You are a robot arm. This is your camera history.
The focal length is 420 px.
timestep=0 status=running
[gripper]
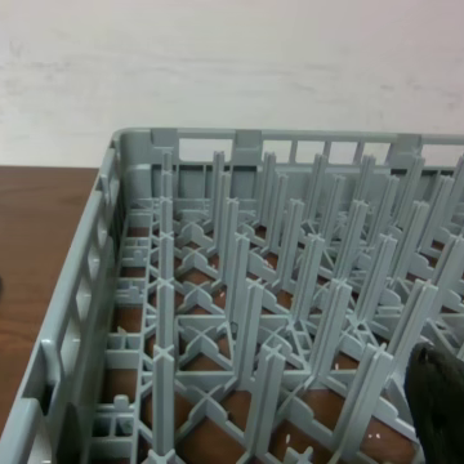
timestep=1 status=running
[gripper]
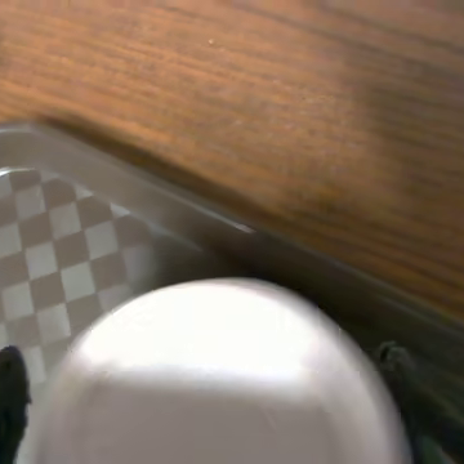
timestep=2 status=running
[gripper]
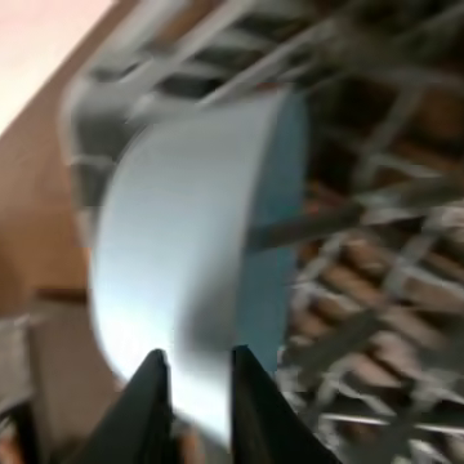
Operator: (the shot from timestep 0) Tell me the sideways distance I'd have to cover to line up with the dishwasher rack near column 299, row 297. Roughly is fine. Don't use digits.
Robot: eighty-three millimetres to the right
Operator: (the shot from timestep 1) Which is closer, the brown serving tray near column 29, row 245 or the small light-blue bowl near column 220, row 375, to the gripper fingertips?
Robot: the small light-blue bowl
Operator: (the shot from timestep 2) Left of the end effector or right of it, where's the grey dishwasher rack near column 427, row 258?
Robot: right
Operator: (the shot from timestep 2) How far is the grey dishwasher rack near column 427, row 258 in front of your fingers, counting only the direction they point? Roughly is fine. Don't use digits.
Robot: ninety-four millimetres
